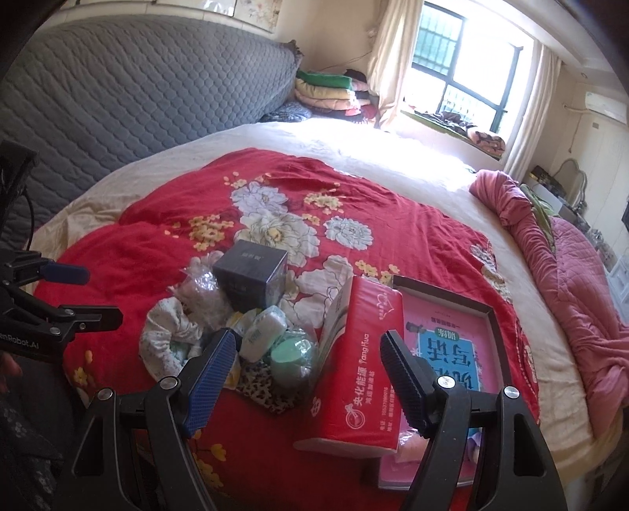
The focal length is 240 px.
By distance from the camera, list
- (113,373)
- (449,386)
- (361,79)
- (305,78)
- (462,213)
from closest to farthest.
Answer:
(449,386) < (113,373) < (462,213) < (305,78) < (361,79)

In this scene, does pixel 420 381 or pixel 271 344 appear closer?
pixel 420 381

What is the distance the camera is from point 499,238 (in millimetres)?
680

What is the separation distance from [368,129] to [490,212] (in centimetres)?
103.6

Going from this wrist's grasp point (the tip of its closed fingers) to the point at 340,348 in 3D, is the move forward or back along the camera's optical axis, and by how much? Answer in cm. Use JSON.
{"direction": "forward", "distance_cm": 7.2}

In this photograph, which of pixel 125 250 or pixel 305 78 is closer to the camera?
pixel 125 250

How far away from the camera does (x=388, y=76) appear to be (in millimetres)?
1835

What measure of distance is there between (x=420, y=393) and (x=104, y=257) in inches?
17.89

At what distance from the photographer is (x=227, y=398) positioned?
0.218 m

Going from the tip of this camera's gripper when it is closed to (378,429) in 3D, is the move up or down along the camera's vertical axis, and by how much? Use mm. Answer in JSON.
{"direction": "down", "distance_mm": 86}

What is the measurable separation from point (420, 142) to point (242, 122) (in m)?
2.196

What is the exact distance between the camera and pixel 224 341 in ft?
0.330

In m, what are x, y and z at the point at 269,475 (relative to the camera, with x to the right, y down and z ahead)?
(-0.039, 0.204, 0.172)

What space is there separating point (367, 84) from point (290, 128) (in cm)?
164.0

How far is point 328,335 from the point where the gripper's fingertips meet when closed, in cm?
11.2

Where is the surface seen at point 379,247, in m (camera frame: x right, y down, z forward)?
(0.138, -0.044, 0.469)

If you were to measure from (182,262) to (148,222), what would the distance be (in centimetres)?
16.1

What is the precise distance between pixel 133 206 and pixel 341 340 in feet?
1.621

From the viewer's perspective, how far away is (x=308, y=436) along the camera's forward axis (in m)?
0.156

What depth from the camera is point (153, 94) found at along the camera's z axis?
51.9cm

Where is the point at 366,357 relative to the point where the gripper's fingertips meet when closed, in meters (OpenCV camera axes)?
(0.048, 0.039, 0.067)

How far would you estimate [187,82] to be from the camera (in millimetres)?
629

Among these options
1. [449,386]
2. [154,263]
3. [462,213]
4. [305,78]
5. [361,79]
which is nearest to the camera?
[449,386]

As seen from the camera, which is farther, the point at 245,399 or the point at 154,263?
the point at 154,263

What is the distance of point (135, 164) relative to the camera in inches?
21.55

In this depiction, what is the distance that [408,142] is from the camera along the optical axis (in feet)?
4.881

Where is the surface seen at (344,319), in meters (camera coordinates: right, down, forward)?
(0.033, 0.047, 0.223)
